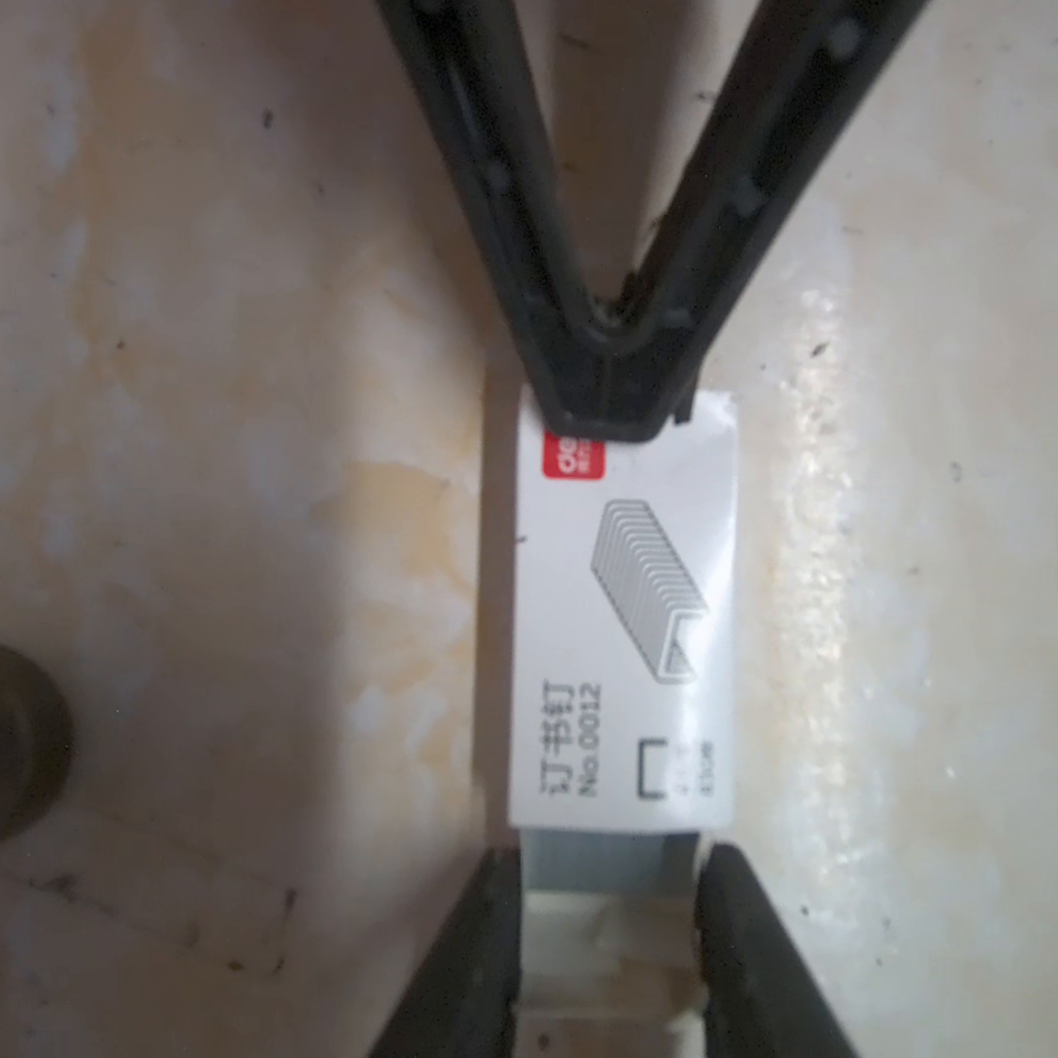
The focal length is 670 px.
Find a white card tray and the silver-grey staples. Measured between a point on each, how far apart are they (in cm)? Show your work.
White card tray: at (602, 958), depth ≈ 8.8 cm
Silver-grey staples: at (602, 862), depth ≈ 9.0 cm
Difference in the image plane ≈ 1.1 cm
Depth difference = 9.0 − 8.8 = 0.2 cm
Distance = √(difference in the image plane² + depth difference²) = √(1.1² + 0.2²) = 1.1 cm
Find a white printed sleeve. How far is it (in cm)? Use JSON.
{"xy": [632, 613], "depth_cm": 8.8}
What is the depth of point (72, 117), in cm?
10.2
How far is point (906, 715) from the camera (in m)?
0.107
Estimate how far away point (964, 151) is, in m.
0.113
